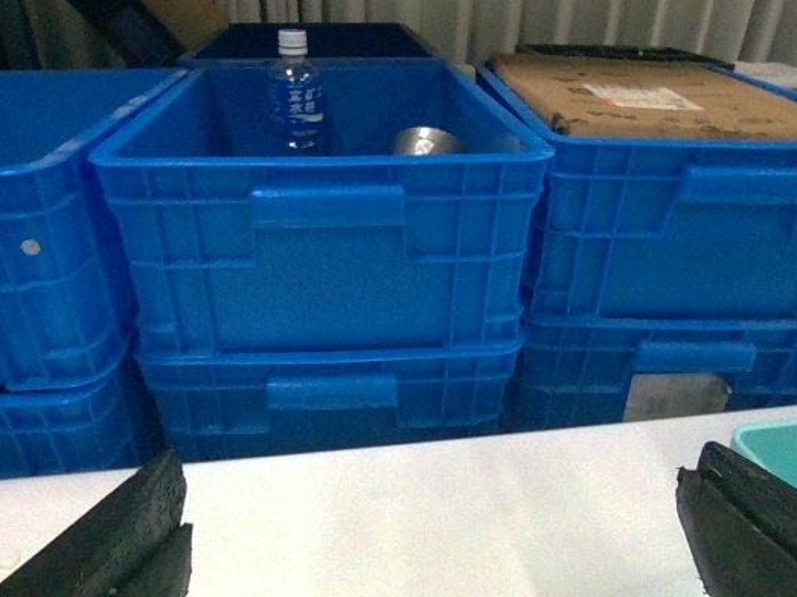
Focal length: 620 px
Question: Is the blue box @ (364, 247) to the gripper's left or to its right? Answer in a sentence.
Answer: The side of the gripper that the blue box @ (364, 247) is on is the left.

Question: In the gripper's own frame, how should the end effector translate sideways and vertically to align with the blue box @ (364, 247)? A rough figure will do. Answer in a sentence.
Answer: To center the blue box @ (364, 247) on the tool axis, the gripper moves 2 centimetres left and 11 centimetres down.

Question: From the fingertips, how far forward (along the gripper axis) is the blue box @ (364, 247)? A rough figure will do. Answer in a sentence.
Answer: For the fingertips to be even with the blue box @ (364, 247), the arm must advance 33 centimetres.

